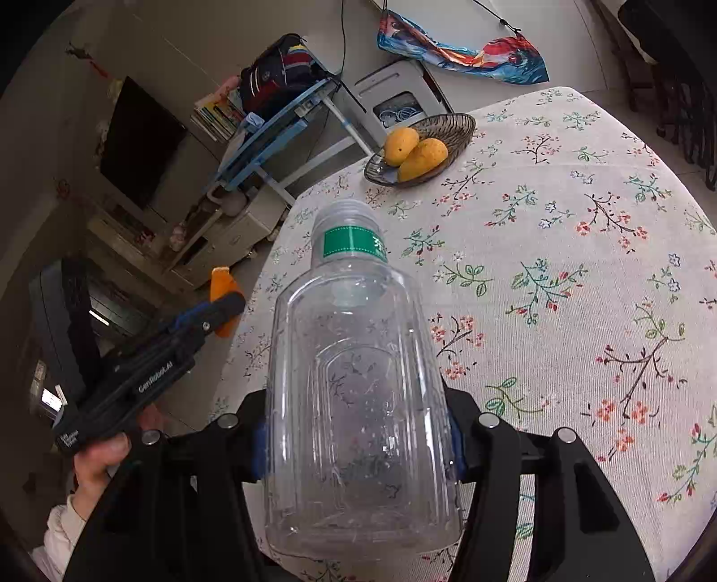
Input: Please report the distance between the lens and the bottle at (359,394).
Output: around 7.8 cm
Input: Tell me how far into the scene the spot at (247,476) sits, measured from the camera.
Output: around 6.2 cm
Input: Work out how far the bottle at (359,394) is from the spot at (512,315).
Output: around 10.9 cm
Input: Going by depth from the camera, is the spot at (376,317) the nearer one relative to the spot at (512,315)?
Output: yes
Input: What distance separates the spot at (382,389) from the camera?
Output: around 7.9 cm
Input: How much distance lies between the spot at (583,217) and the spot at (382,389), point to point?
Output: around 17.4 cm
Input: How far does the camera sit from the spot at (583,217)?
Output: around 13.2 cm
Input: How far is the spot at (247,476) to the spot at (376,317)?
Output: around 6.5 cm
